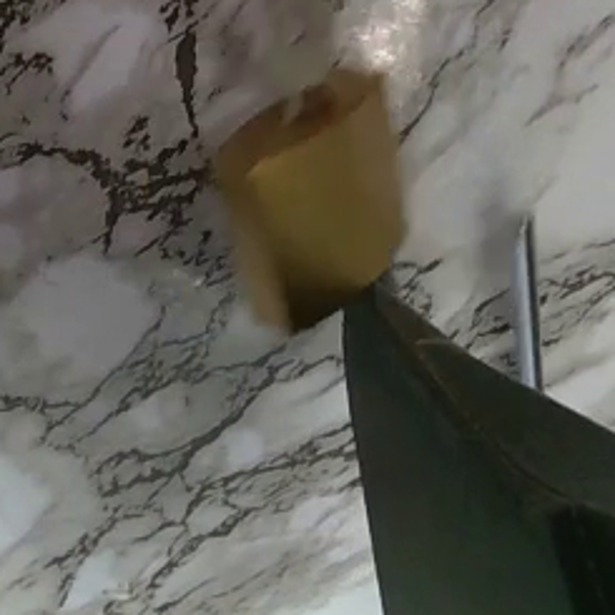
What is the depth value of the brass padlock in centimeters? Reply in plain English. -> The depth of the brass padlock is 13.6 centimetres.
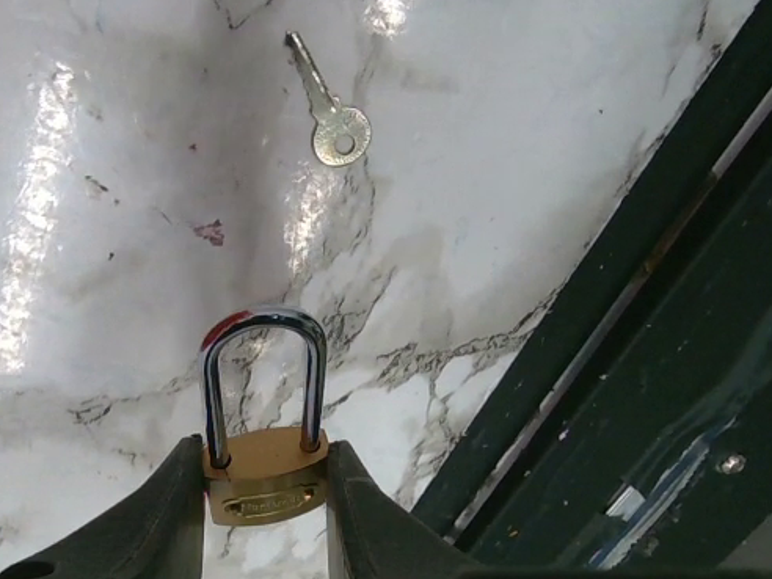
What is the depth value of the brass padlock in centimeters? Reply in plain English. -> The depth of the brass padlock is 13.5 centimetres.
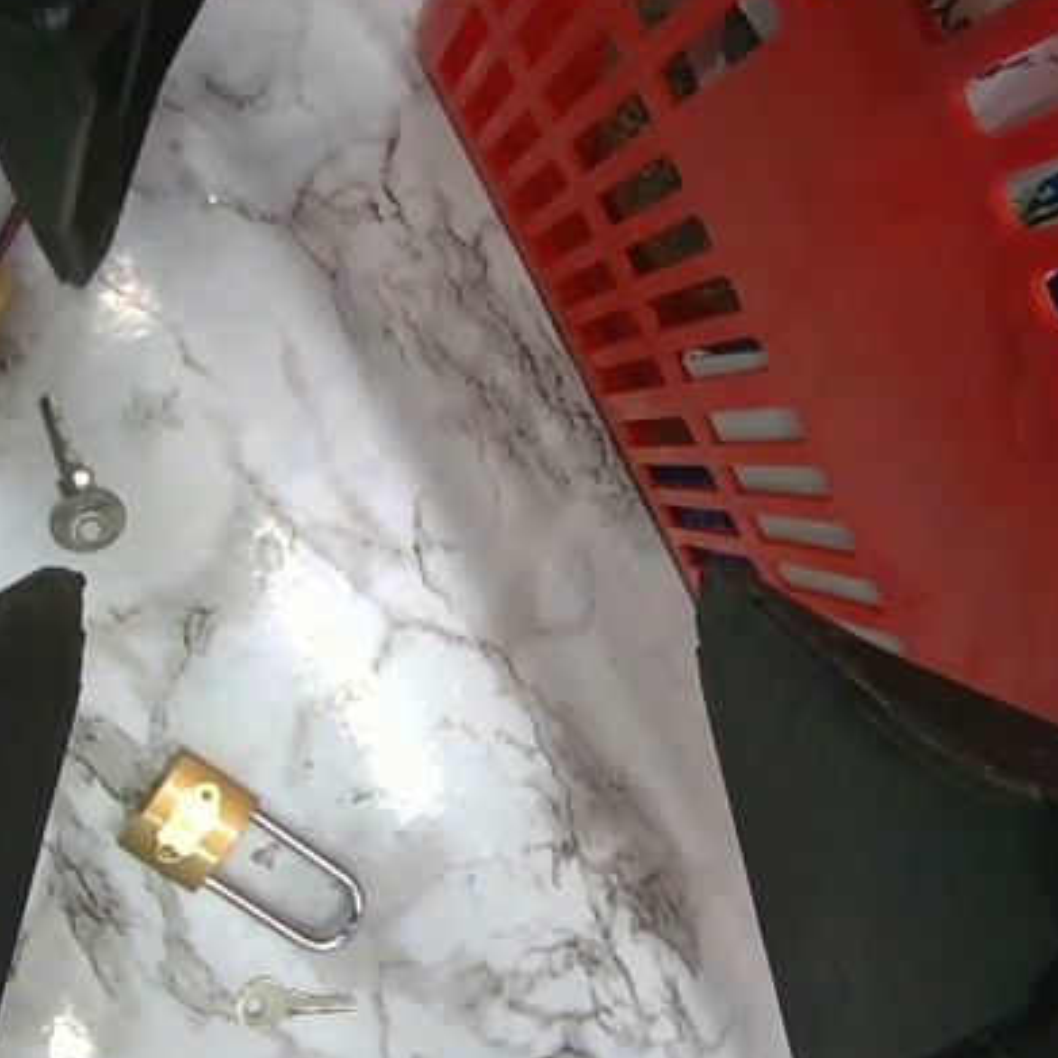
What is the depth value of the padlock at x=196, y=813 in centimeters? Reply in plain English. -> The depth of the padlock at x=196, y=813 is 28.6 centimetres.
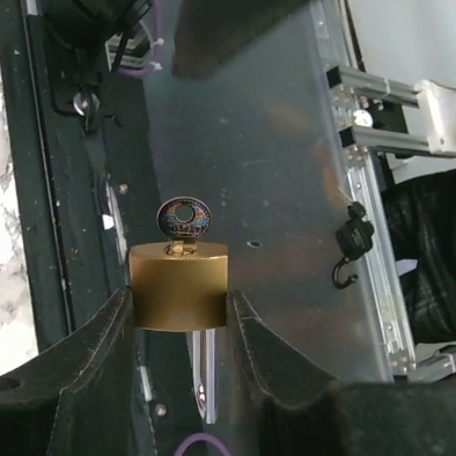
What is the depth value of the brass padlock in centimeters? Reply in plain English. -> The depth of the brass padlock is 13.5 centimetres.
